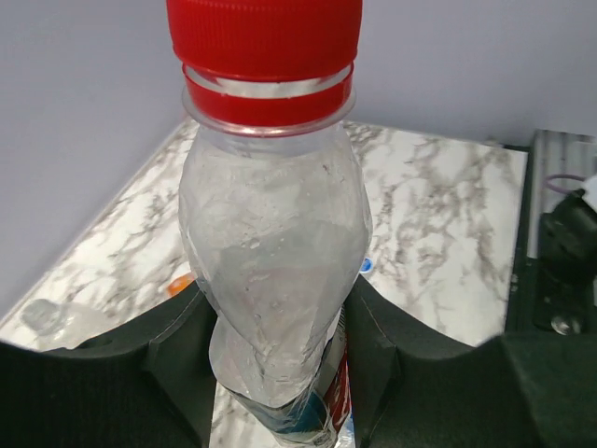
[INFO] the surface at (93, 177) depth (from camera): 69 cm
[INFO] the surface at (173, 193) camera depth: 72 cm
[INFO] the surface at (544, 255) distance to camera: 51 cm
[INFO] the surface at (296, 224) camera distance: 8 cm
